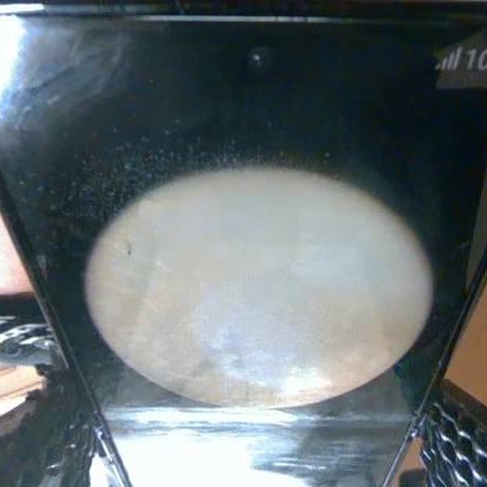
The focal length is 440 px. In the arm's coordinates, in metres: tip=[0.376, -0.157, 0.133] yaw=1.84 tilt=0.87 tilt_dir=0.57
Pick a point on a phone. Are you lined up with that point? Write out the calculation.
Phone: at (260, 160)
Spot straight below the gripper: (261, 399)
Offset right in the image ≈ 0.012 m
Offset up in the image ≈ 0.046 m
Image right, in the arm's axes = (cos(yaw), sin(yaw)) = (cos(1.84), sin(1.84)) = (-0.266, 0.964)
Image up, in the arm's axes = (-sin(yaw), cos(yaw)) = (-0.964, -0.266)
Move = offset right × image right + offset up × image up = 0.012 × (-0.266, 0.964) + 0.046 × (-0.964, -0.266) = (-0.048, -0.001) m
Goal = tip + move = (0.376, -0.157) + (-0.048, -0.001) = (0.328, -0.158) m
Distance to move = √((-0.048)² + (-0.001)²) = 0.048 m
Lined up (within 0.02 m)? 0.048 ≥ 0.02, so no
